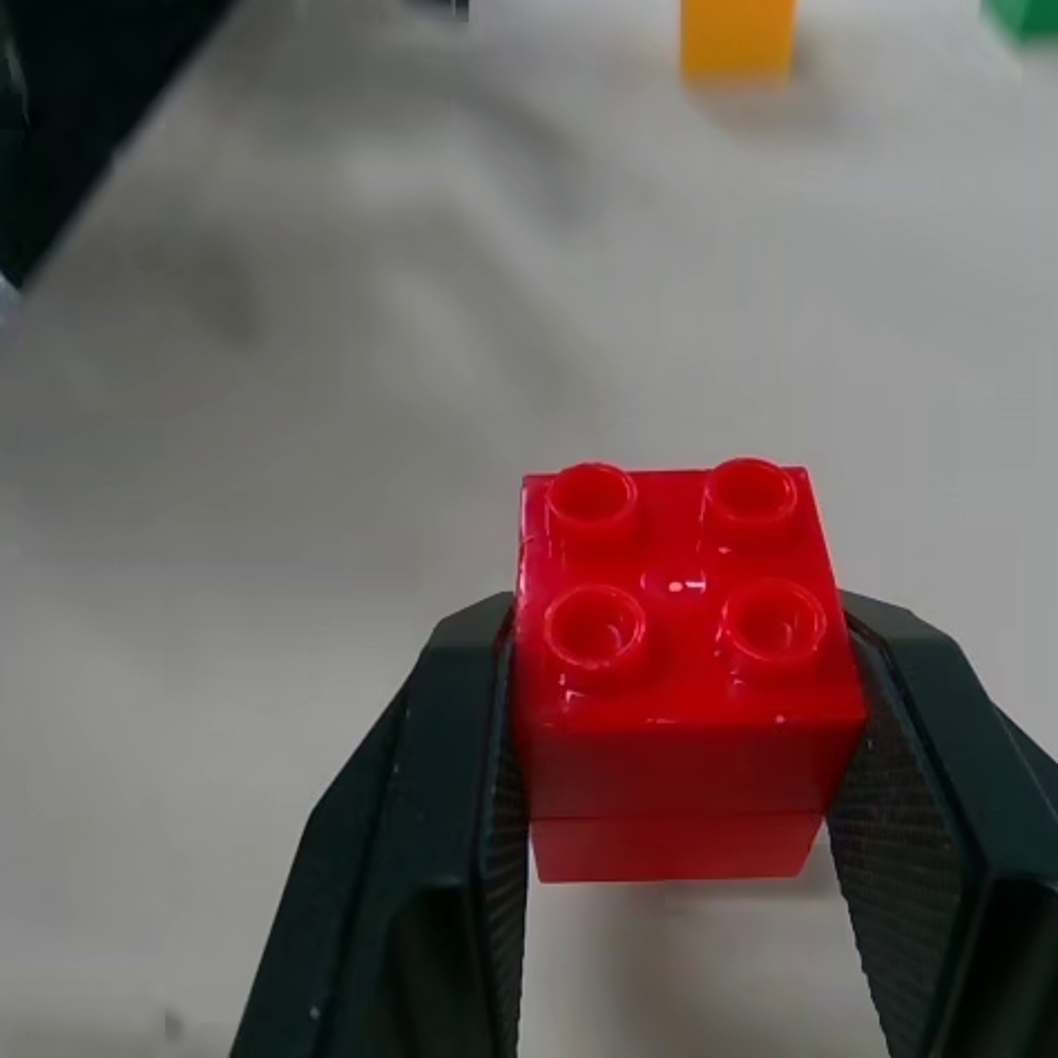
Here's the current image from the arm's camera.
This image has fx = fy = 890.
Were the studded red cube at 686,672 and the green cube at 1036,21 swapped, would the camera then see the green cube at 1036,21 to the right or left of the studded red cube at 686,672?
=> Left.
Taking the top-left corner as the origin, which would have the maximum y pixel coordinate, the green cube at 1036,21 or the studded red cube at 686,672?
=> The studded red cube.
Suppose someone insists the studded red cube at 686,672 is not farther from the camera than the green cube at 1036,21. Are they right or wrong?
=> Right.
Does a rightward nudge carry the green cube at 1036,21 toward the centre or away from the centre of the image?
=> Away from the centre.
